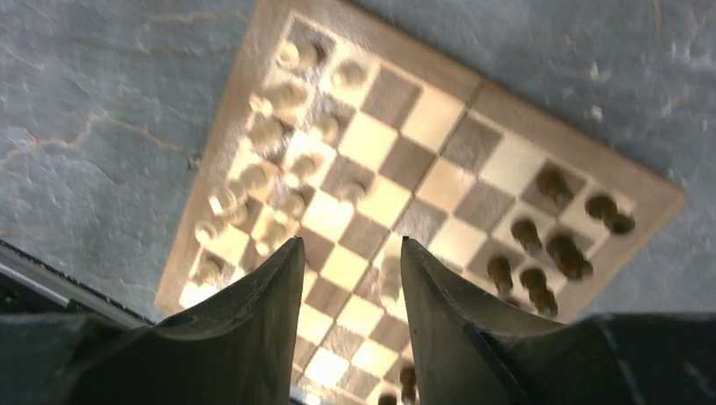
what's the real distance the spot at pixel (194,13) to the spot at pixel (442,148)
19 centimetres
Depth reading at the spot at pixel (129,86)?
29 centimetres
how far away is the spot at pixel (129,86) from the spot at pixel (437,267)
29 centimetres
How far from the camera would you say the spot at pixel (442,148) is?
24 centimetres
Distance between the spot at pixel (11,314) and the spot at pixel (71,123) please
21 centimetres
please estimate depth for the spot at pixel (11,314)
37 centimetres
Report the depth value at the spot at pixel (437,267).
11 centimetres
